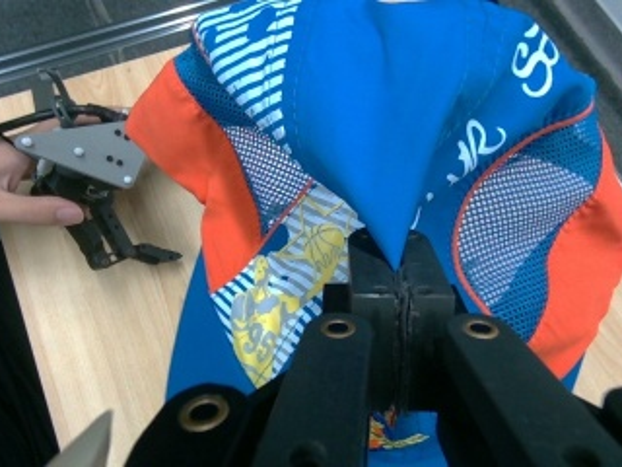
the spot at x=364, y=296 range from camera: 8 cm
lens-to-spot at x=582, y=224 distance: 12 cm
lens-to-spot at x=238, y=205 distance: 14 cm
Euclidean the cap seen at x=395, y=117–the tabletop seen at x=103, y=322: 38 cm
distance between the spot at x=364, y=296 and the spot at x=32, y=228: 44 cm
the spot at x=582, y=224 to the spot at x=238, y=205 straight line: 11 cm
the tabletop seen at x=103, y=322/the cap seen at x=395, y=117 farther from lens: the tabletop
